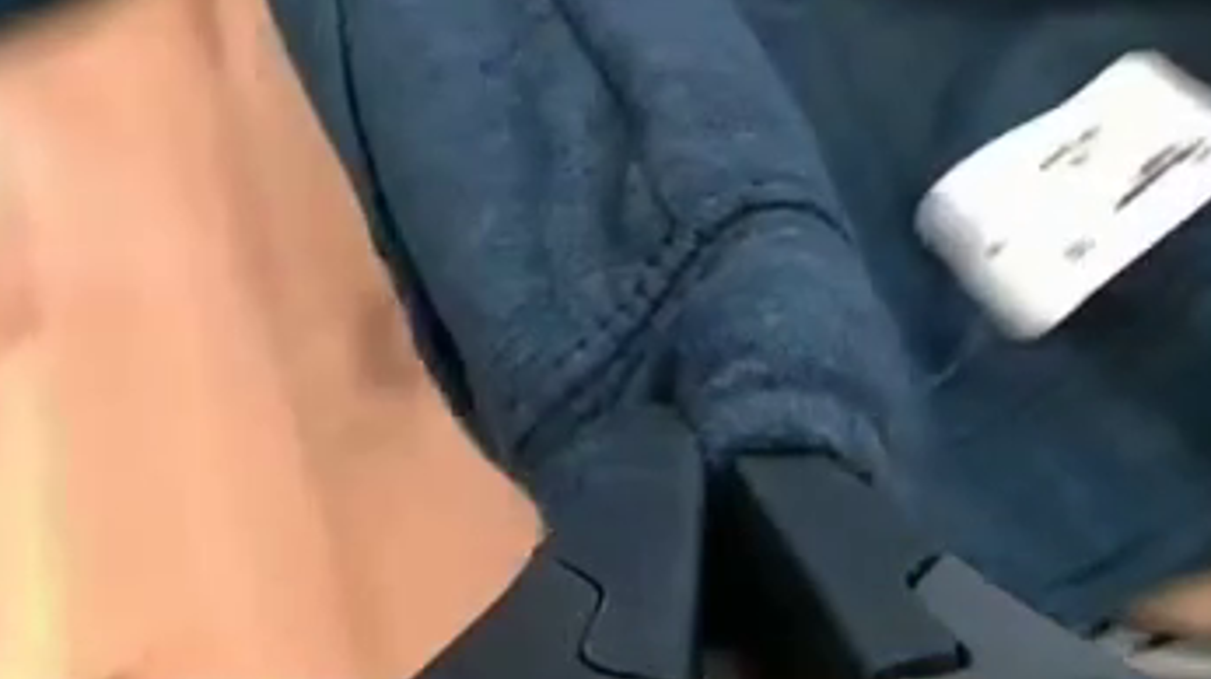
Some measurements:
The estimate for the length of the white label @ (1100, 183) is 56 mm.
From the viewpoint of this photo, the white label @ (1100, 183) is 201 mm away.
